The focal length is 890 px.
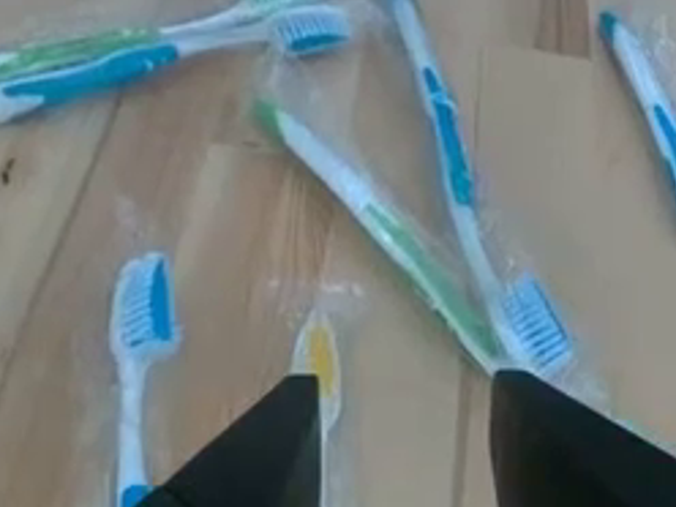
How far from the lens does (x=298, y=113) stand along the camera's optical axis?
0.302m

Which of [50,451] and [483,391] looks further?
[483,391]

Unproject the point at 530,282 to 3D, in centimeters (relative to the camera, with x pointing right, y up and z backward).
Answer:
(5.5, -0.8, -25.3)

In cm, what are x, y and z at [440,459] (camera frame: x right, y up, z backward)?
(2.7, -5.4, -23.3)

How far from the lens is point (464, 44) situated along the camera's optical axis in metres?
0.336

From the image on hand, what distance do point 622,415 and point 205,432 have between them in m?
0.115

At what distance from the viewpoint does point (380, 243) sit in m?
0.273

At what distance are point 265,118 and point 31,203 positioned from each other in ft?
0.267

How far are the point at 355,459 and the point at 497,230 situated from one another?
92 mm

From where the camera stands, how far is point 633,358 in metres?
0.259

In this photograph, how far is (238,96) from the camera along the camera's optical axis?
0.305 meters

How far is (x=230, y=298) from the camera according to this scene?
25.5 centimetres

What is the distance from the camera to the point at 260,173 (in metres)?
0.285

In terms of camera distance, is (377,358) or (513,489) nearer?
(513,489)

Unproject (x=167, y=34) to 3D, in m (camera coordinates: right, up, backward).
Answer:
(-0.059, 0.077, -0.307)

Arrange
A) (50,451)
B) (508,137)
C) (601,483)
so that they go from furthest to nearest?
(508,137)
(50,451)
(601,483)

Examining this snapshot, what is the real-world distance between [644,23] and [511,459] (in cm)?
30.6

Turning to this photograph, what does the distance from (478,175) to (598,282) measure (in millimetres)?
53

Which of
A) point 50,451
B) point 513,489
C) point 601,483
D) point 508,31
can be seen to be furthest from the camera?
point 508,31

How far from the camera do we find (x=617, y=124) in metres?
0.319

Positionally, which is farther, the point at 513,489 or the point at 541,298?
the point at 541,298

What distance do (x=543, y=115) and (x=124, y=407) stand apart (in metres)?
0.180

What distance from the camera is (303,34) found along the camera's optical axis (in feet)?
1.040
